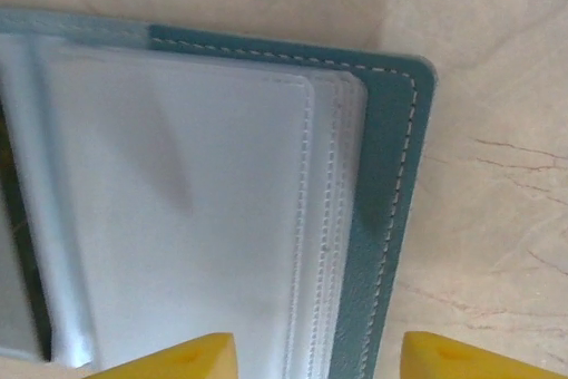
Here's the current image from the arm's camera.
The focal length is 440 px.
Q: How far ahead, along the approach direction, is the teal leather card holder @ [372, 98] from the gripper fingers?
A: About 0.021 metres.
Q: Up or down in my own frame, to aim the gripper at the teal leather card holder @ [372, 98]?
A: Up.
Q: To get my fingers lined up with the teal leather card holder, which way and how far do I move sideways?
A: 0.011 metres to the right.
